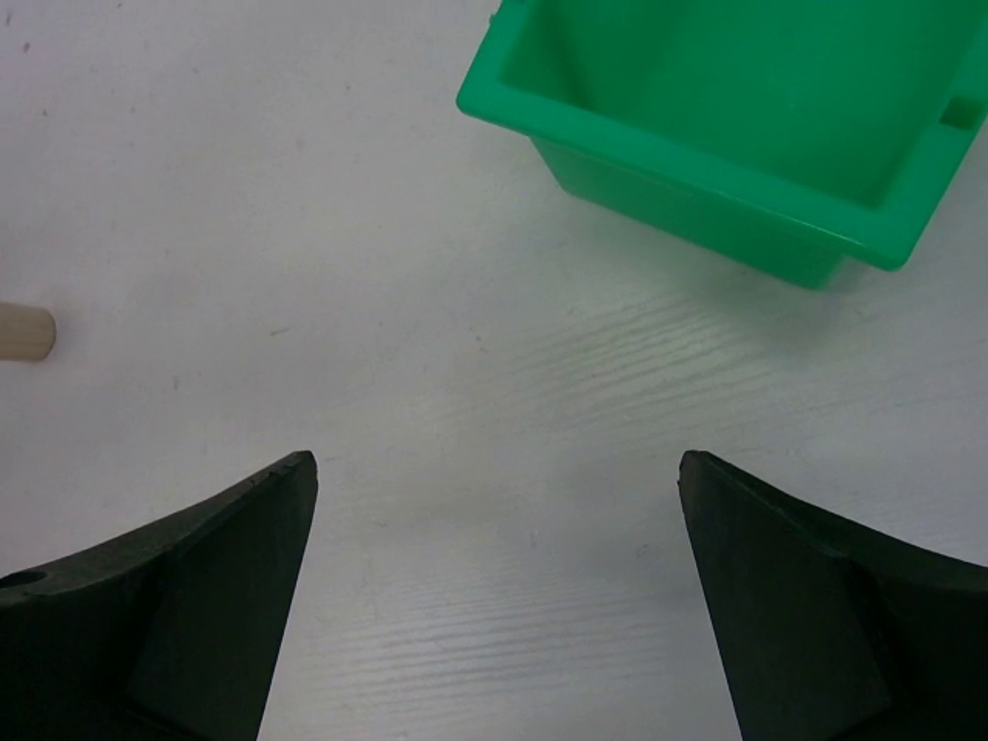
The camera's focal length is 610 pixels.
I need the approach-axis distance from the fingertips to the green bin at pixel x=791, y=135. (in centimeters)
Looks like 11 centimetres.
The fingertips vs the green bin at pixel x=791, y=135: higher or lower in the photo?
The fingertips are lower in the photo.
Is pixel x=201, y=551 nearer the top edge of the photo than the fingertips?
No.
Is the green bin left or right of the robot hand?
Right!
